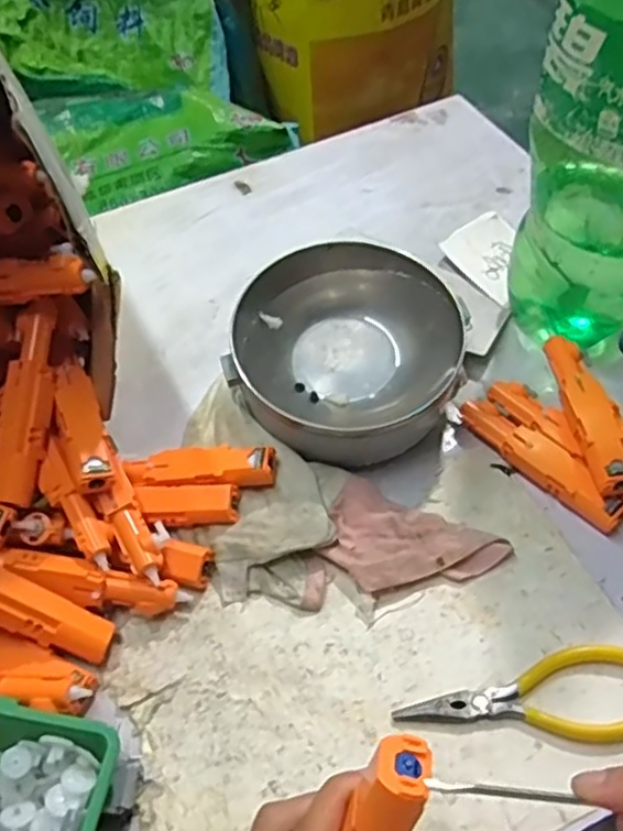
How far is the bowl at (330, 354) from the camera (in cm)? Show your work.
Edges: (222, 356), (465, 356)
Real span ≈ 16.1 cm
Apparent span = 465 - 222 = 243 px
Focal length ≈ 730 px
Distance = focal length * real span / apparent span = 730 * 16.1 / 243 = 48.4 cm
